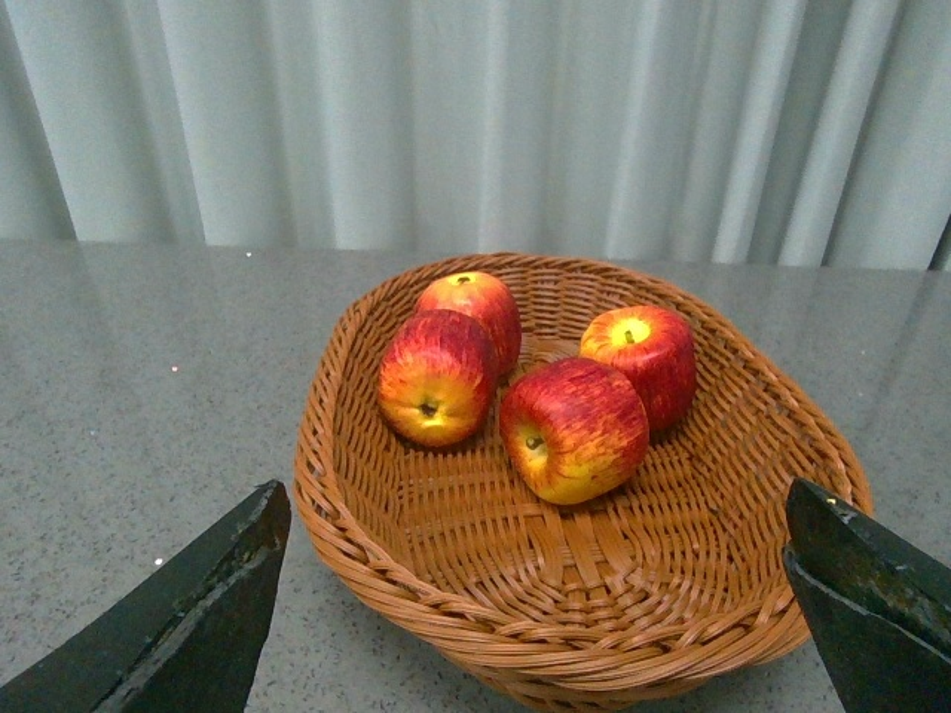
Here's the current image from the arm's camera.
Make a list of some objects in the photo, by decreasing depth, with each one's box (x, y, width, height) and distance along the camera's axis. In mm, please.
1. white curtain: [0, 0, 951, 269]; 604 mm
2. red apple: [416, 272, 106, 102]; 362 mm
3. red apple: [580, 305, 117, 126]; 312 mm
4. red apple: [377, 309, 121, 138]; 303 mm
5. red apple: [499, 356, 150, 149]; 261 mm
6. brown wicker basket: [294, 253, 578, 457]; 255 mm

